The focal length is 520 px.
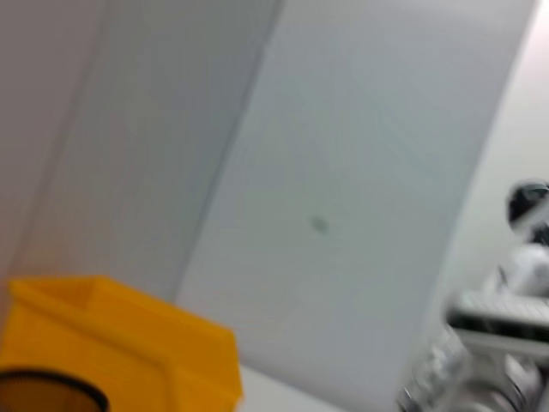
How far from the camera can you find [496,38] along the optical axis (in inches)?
31.95

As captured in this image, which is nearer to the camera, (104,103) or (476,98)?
(104,103)

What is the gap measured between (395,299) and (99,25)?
0.578 m

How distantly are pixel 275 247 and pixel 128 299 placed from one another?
326mm

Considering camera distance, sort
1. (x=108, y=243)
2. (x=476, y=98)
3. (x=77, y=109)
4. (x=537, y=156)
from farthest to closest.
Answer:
(x=537, y=156) > (x=476, y=98) > (x=108, y=243) > (x=77, y=109)

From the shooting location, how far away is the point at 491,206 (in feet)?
7.644

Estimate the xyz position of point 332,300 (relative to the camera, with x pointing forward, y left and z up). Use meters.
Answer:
(0.849, -0.102, -0.151)

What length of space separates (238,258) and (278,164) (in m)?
0.174

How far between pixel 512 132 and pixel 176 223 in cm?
198.6

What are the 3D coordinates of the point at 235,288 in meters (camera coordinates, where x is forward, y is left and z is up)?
(0.885, 0.057, -0.137)

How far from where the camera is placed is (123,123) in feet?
1.984

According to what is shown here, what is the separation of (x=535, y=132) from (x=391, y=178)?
1.803 m

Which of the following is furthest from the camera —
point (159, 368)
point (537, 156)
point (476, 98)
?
point (537, 156)

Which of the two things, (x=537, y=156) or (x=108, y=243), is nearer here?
(x=108, y=243)

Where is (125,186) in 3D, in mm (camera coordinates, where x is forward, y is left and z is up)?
(653, 179, 27)

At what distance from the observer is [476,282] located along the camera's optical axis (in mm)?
2327

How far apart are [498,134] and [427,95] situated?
1.708 m

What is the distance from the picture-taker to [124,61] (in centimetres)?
57.2

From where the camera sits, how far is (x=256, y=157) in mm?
885

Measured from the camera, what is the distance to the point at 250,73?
878mm

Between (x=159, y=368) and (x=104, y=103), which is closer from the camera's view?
(x=159, y=368)

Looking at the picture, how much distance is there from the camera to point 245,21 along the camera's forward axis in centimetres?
80.2

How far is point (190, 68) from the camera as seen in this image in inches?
27.64
